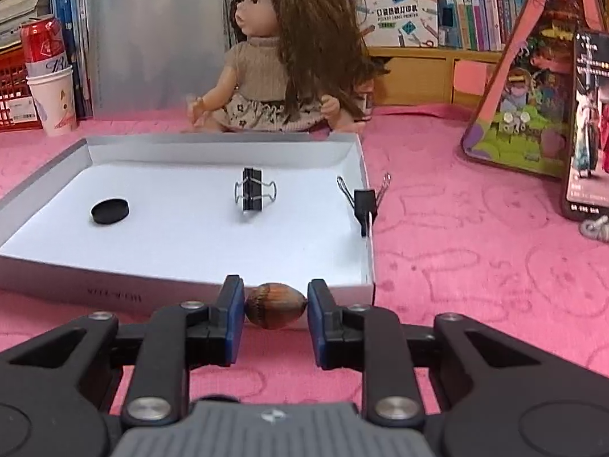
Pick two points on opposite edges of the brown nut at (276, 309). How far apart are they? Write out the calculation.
True size ≈ 1.6 cm
Opposite edges: (276, 282), (276, 329)
Size in the image = 329 - 282 = 47 px
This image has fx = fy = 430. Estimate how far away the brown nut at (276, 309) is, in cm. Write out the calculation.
Distance from the camera = focal length × true size / size in the image = 430 × 1.6 / 47 = 14.6 cm
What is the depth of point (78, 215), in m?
0.357
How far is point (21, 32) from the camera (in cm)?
52.1
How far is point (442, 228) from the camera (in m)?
0.315
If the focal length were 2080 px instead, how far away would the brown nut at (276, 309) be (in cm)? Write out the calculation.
Distance from the camera = focal length × true size / size in the image = 2080 × 1.6 / 47 = 70.8 cm
